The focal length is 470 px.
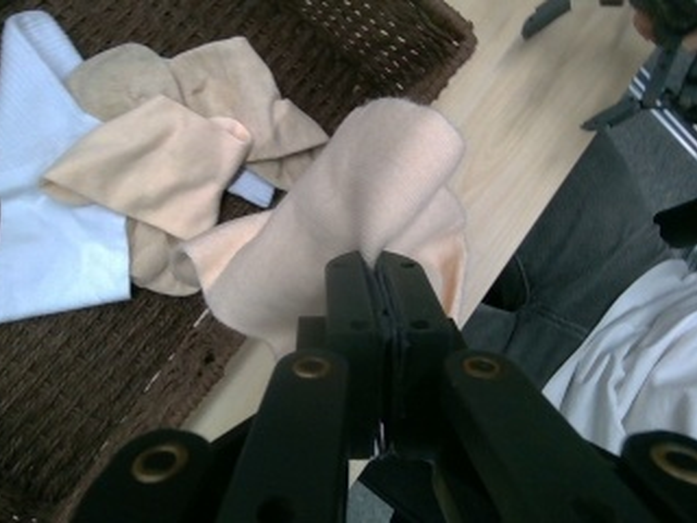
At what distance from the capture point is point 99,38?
311 mm

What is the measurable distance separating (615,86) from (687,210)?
0.845 feet

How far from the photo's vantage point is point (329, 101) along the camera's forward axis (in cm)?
36.0

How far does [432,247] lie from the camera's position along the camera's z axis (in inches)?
6.06

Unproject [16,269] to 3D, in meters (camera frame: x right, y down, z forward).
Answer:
(-0.206, 0.005, 0.281)

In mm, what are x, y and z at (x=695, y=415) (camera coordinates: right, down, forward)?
(283, 125, 398)

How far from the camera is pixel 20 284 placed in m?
0.28

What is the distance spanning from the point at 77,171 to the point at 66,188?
1.7 centimetres

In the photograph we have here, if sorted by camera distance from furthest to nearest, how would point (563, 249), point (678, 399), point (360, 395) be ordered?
point (563, 249), point (678, 399), point (360, 395)

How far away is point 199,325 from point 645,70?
379 mm

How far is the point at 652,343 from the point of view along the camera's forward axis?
1.454 feet

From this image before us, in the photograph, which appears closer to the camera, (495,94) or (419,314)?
(419,314)

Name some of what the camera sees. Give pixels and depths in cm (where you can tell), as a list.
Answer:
- white cloth (49,242): 29.0 cm
- peach-beige cloth (353,208)

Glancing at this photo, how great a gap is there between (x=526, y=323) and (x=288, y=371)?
0.50 metres

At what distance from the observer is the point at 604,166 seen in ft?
1.72

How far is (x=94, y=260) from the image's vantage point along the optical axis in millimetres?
296

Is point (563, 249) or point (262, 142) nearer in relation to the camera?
point (262, 142)

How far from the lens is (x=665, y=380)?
16.65 inches
